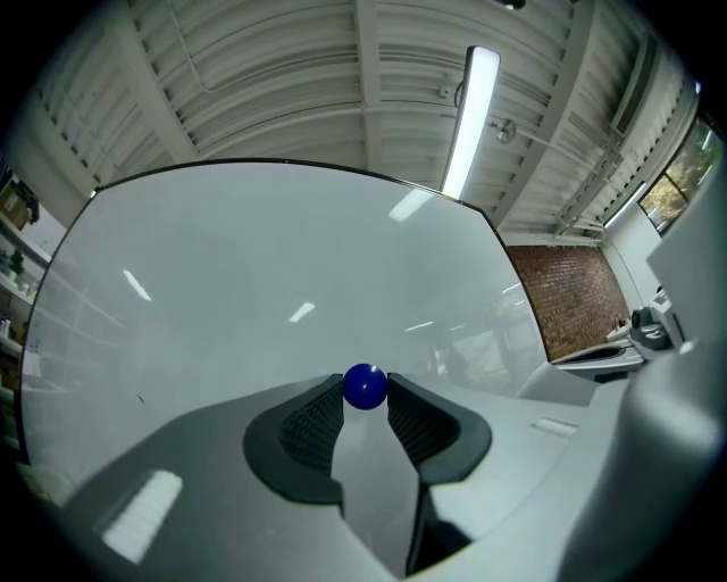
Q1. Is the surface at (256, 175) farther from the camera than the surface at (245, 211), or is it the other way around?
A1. surface at (256, 175)

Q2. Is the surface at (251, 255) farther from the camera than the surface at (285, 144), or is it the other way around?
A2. surface at (285, 144)

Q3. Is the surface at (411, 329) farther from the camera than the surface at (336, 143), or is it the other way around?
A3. surface at (336, 143)

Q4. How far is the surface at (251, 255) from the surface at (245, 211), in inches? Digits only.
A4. 3

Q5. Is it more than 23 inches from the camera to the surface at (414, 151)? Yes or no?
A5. Yes.

